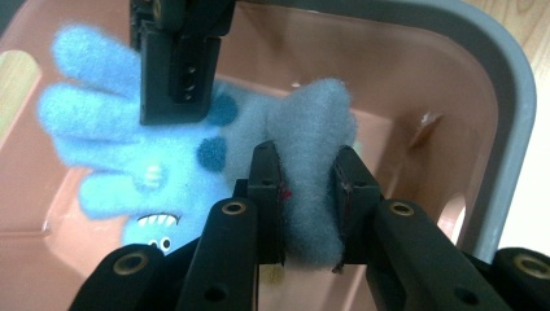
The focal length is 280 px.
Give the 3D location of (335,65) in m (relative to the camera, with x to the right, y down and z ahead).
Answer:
(0.031, -0.047, 0.146)

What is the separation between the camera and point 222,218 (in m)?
0.06

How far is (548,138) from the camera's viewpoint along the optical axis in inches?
5.78

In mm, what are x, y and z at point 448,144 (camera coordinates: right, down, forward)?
(76, -5, 123)

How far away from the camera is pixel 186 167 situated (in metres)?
0.12

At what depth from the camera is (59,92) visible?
10.3 centimetres

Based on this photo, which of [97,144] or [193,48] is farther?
[97,144]

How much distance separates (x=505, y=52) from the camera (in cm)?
7.8

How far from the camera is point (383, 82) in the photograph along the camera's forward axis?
0.456 feet

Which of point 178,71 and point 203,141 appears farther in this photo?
point 203,141

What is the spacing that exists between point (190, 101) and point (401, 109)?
0.11 metres

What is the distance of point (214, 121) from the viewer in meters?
0.11

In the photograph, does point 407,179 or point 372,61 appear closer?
point 372,61

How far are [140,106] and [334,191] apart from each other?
73 mm

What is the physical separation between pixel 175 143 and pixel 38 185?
169 mm

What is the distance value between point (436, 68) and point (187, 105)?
96 millimetres

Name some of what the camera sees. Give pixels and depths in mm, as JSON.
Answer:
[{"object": "grey-rimmed bin", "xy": [500, 71], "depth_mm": 80}, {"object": "glove", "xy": [110, 123], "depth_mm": 109}]

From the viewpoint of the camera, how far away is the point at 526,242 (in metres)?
0.14
